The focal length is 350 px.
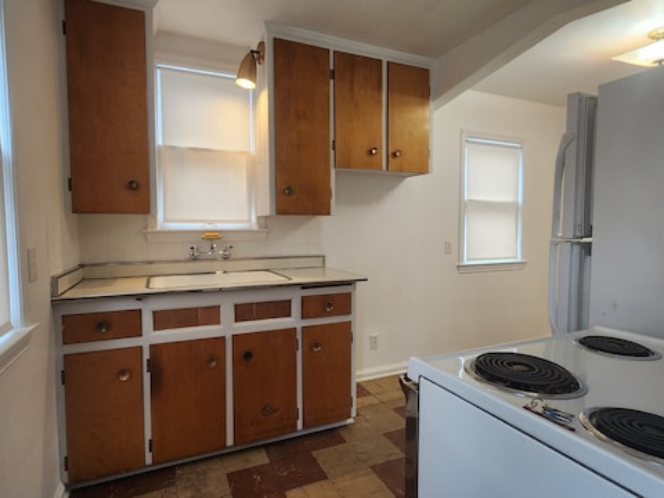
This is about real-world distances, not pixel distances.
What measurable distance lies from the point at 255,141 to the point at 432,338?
2218mm

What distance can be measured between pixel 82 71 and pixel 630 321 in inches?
102

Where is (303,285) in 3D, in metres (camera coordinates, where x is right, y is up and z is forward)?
(-0.17, -0.21, 2.00)

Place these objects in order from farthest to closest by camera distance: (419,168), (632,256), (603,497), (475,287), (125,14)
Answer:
(475,287) > (419,168) > (125,14) > (632,256) > (603,497)

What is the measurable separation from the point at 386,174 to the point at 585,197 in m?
1.57

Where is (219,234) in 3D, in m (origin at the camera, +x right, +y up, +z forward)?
(-0.75, 0.10, 2.30)

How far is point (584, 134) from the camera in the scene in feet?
4.77

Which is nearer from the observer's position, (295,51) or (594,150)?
(594,150)

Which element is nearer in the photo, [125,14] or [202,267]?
[125,14]

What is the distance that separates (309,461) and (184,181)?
72.5 inches

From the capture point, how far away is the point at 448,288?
10.6 ft

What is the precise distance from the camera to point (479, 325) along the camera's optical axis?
11.2 feet

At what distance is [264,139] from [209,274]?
939 mm

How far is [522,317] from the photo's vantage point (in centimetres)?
361

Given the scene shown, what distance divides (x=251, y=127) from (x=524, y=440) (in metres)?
2.36

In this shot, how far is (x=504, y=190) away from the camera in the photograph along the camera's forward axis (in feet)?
11.5

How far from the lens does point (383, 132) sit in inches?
98.6

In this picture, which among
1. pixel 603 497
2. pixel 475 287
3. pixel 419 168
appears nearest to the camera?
pixel 603 497

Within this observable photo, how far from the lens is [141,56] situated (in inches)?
71.5

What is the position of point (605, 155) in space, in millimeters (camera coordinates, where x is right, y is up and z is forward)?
(978, 336, 1330)

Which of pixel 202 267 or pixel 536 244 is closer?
pixel 202 267

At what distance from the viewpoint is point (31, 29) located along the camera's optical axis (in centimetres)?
130

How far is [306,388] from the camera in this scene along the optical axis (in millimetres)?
2032
